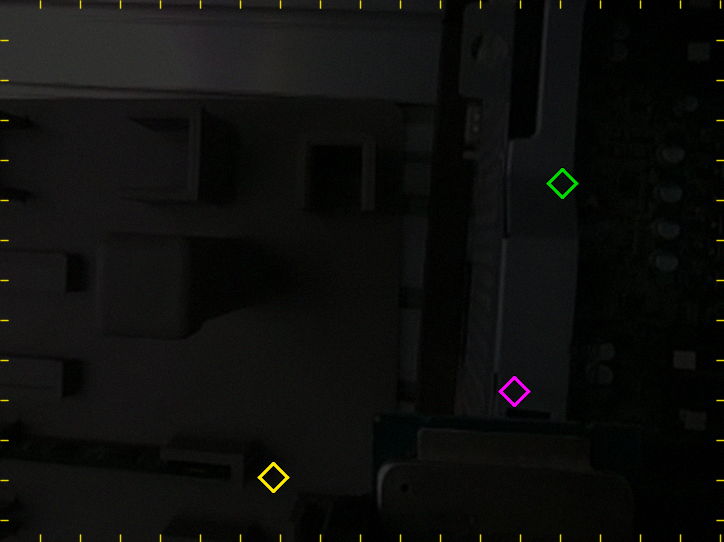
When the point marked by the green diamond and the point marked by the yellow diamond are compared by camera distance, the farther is the point marked by the yellow diamond.
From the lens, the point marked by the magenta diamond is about 20 centimetres away.
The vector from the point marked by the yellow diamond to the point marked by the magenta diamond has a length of 18 centimetres.
